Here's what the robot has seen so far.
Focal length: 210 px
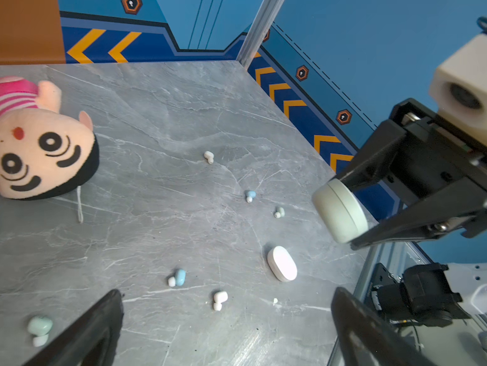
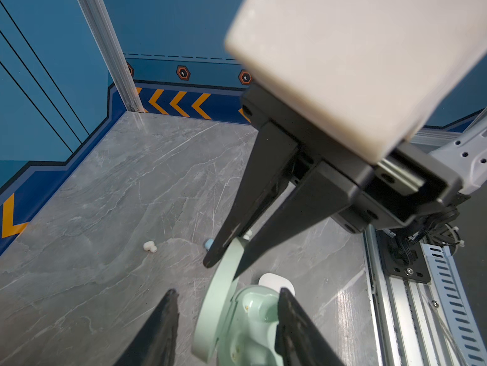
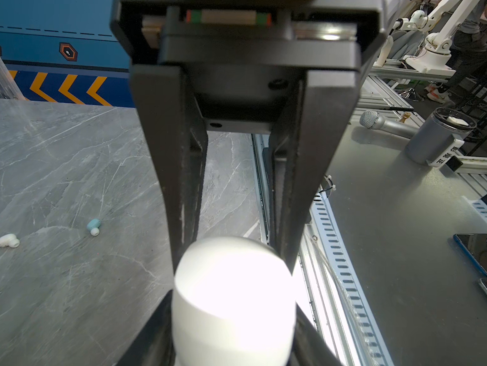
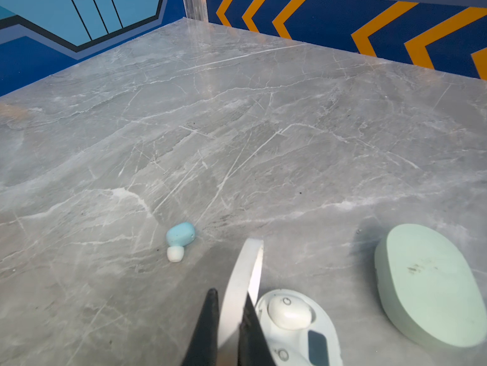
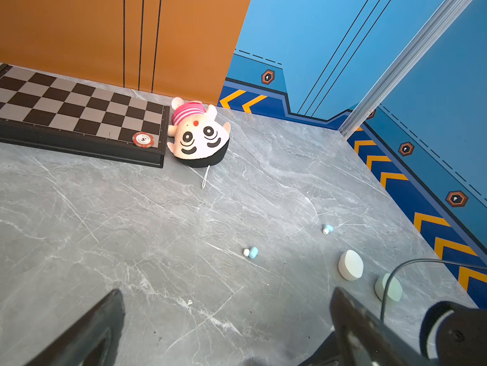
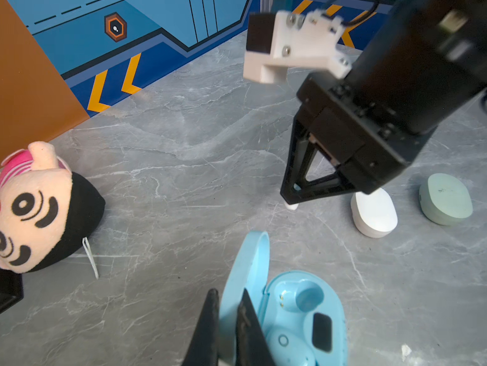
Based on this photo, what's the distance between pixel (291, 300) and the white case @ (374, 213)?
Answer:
around 0.187 meters
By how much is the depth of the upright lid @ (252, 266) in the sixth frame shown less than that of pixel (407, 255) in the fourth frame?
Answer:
0.028 meters
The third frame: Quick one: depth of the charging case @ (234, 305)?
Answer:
around 0.064 meters
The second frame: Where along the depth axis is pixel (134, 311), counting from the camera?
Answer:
around 0.351 meters
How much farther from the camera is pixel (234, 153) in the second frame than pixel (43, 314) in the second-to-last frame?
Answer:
0.344 meters
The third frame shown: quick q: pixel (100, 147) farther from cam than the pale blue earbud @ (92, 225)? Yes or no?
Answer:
yes
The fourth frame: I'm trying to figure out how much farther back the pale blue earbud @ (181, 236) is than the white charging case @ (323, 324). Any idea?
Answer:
around 0.040 meters
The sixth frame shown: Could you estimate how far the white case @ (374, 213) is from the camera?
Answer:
around 0.257 meters
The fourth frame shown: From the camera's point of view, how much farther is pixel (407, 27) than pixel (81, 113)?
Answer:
around 0.072 meters
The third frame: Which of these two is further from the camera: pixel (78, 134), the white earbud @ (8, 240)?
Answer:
pixel (78, 134)
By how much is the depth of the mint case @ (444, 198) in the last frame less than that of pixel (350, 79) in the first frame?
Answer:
0.394 meters
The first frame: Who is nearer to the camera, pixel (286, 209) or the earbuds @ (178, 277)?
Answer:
the earbuds @ (178, 277)
